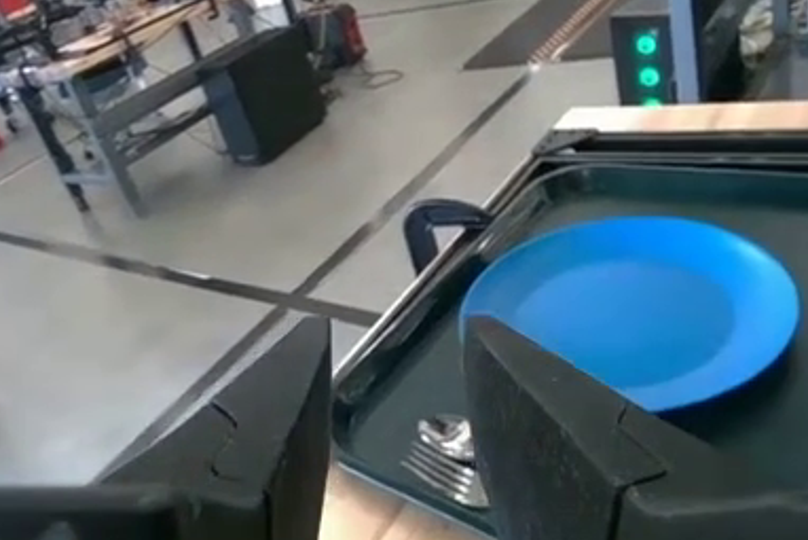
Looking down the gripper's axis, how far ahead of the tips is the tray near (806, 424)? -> 0.258 m
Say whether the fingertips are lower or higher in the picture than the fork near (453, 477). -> Higher
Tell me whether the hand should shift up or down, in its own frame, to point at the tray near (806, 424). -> Down
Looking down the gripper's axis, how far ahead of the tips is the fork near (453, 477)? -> 0.279 m
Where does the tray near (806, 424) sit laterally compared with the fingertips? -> Right by 0.276 m
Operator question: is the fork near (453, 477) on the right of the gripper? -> Yes
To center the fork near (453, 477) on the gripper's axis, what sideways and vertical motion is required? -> Right by 0.063 m, then down by 0.258 m
